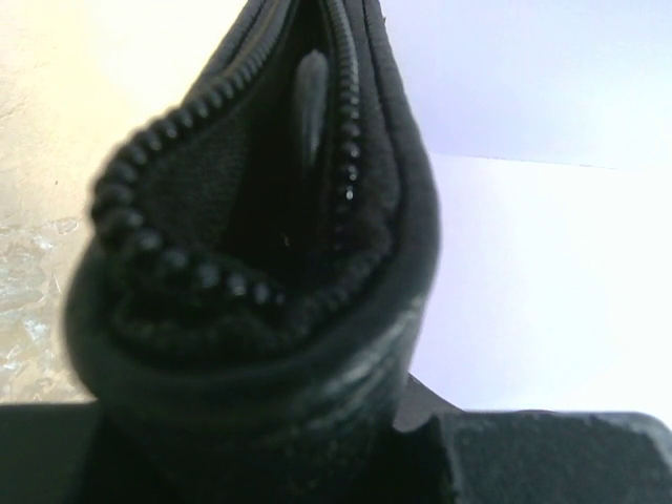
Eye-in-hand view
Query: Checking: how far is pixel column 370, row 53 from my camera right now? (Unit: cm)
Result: 8.3 cm.
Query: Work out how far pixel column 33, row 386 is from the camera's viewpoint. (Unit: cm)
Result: 34.2 cm.
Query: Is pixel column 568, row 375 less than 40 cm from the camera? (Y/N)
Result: N.
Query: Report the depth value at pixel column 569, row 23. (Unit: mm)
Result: 512 mm.
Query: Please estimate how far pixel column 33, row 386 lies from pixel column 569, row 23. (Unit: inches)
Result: 27.7 in.
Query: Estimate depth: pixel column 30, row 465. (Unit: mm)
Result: 30 mm.
